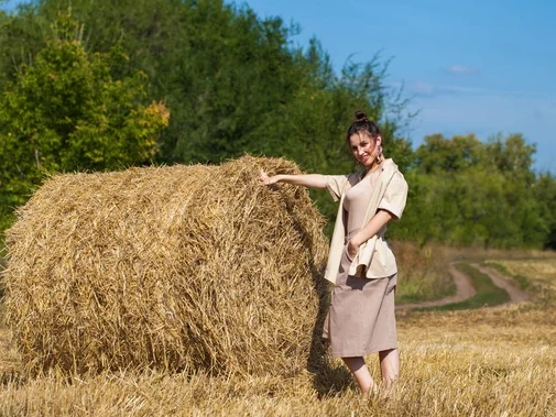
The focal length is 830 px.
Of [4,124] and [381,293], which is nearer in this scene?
[381,293]

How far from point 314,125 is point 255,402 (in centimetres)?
1959

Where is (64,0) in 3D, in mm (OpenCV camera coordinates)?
(-10132, -9875, 39827)

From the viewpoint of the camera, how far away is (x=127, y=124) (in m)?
24.1

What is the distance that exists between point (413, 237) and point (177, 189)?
92.4 ft

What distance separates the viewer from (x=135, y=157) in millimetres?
24151

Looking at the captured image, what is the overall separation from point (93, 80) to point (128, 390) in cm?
1826

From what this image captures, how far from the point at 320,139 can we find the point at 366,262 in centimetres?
1894

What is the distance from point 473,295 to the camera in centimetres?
2410

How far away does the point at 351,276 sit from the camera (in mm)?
6059

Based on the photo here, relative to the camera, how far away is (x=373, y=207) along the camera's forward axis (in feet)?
20.0

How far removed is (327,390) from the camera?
6872 millimetres

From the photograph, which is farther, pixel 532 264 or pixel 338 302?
pixel 532 264

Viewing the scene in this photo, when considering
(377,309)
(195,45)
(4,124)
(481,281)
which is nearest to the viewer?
(377,309)

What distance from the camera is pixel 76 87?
21.8 metres

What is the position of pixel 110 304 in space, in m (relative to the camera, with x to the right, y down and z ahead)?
(-1.31, 0.75, 6.58)

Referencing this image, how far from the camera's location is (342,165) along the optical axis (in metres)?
23.8

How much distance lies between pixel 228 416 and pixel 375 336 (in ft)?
4.51

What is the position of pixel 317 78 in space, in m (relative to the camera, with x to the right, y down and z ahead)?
(1.92, -6.29, 40.32)

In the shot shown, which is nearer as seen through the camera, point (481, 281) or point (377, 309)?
point (377, 309)

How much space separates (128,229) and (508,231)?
69.1 meters

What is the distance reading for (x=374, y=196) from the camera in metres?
6.08

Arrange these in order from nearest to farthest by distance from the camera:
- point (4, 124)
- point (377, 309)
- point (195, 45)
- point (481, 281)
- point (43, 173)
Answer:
1. point (377, 309)
2. point (43, 173)
3. point (4, 124)
4. point (481, 281)
5. point (195, 45)
